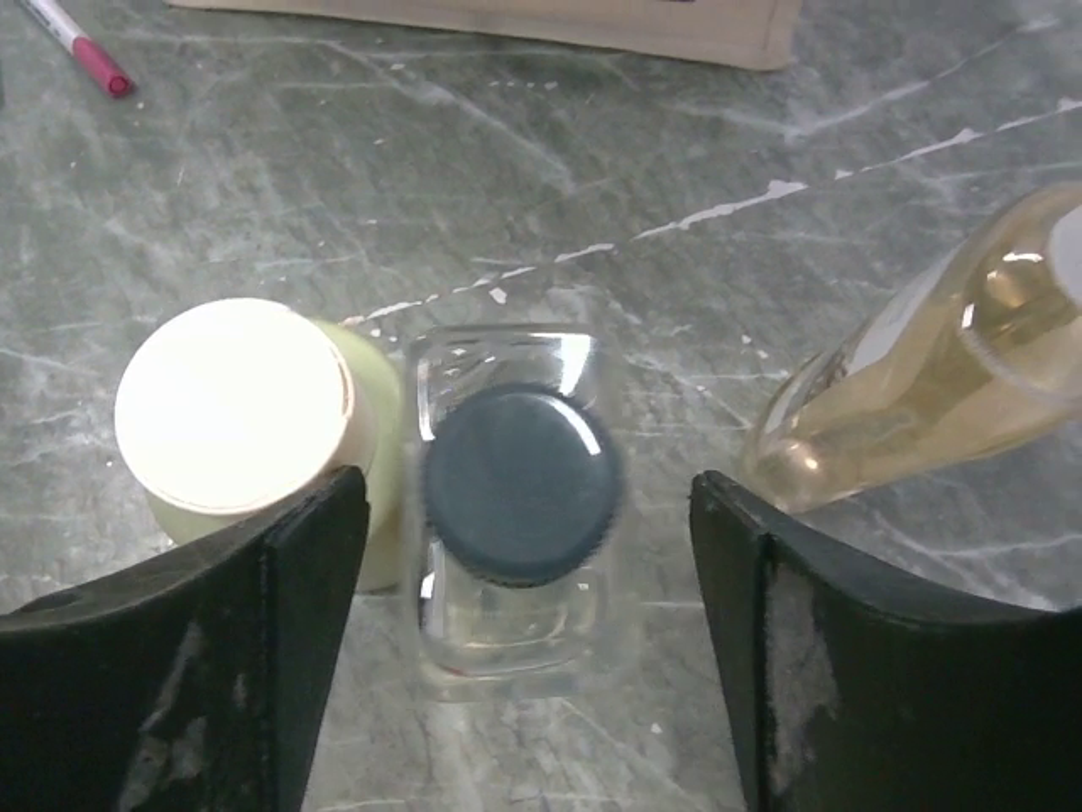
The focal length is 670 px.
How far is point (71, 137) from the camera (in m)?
0.33
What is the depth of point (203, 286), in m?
0.31
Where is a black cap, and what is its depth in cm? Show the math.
Location: (524, 477)
Edge pixels: (450, 413), (591, 554)
Apparent size = √((591 - 450)² + (554 - 413)²) = 199 px
Physical size ≈ 3.4 cm
Distance from the camera = focal length × physical size / apparent size = 670 × 3.4 / 199 = 11.4 cm
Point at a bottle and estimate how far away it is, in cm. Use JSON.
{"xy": [964, 371], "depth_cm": 16.7}
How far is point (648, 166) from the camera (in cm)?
34.8
